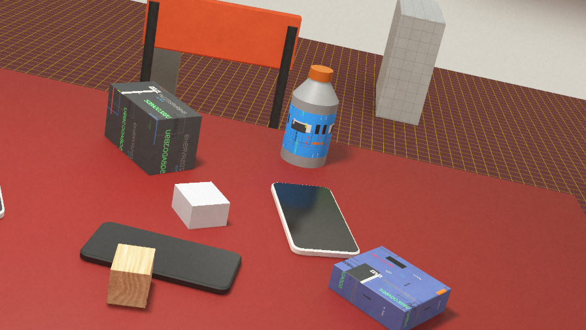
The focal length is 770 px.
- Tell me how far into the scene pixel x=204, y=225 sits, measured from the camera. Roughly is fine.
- ~82cm
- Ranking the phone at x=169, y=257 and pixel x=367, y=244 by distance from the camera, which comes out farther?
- pixel x=367, y=244
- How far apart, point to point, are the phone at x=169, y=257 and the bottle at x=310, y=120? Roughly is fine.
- ~32cm
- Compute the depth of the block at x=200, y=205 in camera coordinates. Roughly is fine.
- ~81cm
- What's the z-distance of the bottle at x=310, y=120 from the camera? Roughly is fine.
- ~99cm
